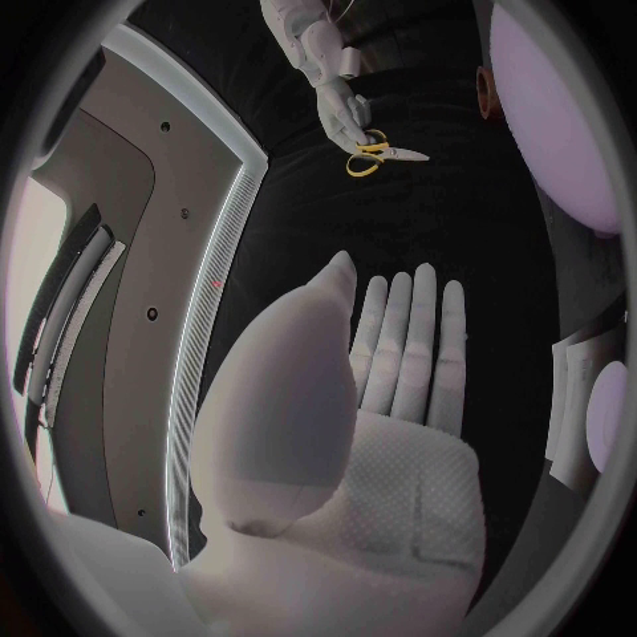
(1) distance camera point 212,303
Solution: Approximately 48.6 inches.
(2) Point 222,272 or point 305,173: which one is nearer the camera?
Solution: Looks like point 305,173.
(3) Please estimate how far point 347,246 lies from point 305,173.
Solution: I get 25.8 inches.
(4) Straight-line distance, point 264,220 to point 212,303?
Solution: 25.0 inches
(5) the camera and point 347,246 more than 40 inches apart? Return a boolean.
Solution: false
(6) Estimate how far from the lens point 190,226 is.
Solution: 40.2 inches, roughly.
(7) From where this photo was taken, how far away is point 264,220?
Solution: Approximately 46.6 inches.
